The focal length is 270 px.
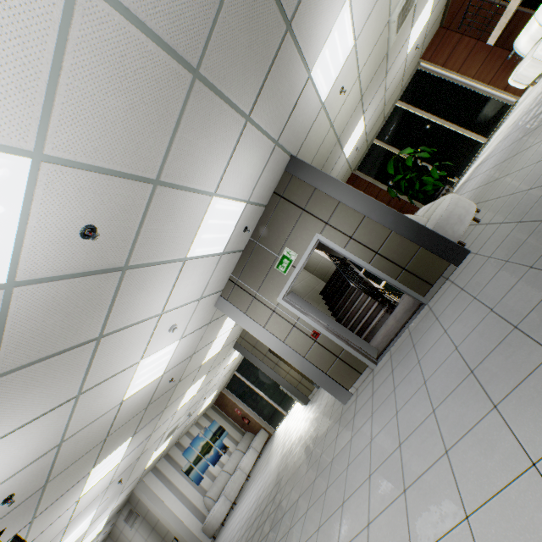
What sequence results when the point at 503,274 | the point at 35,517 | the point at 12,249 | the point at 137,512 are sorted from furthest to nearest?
the point at 137,512, the point at 35,517, the point at 503,274, the point at 12,249

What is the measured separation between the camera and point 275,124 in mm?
3836

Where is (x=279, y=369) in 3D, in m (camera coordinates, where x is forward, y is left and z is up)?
(9.55, -0.31, -3.48)

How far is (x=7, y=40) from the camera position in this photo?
134 cm

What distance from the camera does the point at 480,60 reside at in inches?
335

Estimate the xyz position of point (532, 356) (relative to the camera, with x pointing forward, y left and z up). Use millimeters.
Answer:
(1840, -1774, -578)

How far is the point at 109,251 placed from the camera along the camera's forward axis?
2631mm

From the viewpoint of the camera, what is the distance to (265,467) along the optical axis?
9086 millimetres

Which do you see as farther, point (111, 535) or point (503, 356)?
point (111, 535)

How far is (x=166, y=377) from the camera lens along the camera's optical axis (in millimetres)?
5961

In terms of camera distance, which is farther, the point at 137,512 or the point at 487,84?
the point at 137,512

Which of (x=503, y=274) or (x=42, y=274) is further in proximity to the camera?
(x=503, y=274)

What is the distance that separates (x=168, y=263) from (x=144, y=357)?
6.46 feet

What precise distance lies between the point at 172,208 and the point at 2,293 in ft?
5.27

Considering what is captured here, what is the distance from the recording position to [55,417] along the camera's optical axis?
3.41 meters

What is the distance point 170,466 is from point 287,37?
13617 millimetres

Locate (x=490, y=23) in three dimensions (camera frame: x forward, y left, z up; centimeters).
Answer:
(831, -674, 760)

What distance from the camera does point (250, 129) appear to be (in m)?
3.41

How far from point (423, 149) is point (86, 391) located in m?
10.5

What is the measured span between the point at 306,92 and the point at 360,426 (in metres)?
4.92

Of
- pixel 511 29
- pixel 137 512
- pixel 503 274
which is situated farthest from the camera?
pixel 137 512

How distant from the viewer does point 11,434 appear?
9.59 ft

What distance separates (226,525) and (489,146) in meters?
14.7
